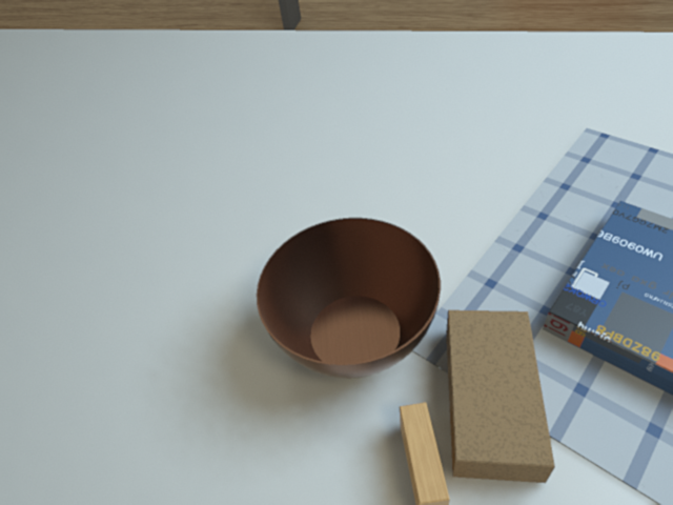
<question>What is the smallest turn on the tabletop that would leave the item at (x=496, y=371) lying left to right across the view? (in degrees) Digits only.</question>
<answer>84</answer>
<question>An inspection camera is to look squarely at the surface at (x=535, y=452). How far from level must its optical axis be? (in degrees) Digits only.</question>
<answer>90</answer>
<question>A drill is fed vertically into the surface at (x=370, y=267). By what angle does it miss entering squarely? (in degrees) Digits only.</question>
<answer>60</answer>
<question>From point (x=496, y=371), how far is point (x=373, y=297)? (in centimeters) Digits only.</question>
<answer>12.6</answer>
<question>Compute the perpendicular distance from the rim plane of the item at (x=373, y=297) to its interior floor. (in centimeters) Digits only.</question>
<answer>6.6</answer>
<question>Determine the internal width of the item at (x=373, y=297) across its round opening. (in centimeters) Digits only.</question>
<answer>13.2</answer>
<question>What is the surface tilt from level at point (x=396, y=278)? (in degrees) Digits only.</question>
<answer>60</answer>
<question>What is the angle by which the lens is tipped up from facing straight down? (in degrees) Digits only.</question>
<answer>42</answer>
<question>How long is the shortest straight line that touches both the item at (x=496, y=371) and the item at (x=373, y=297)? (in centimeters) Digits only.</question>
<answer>1.5</answer>
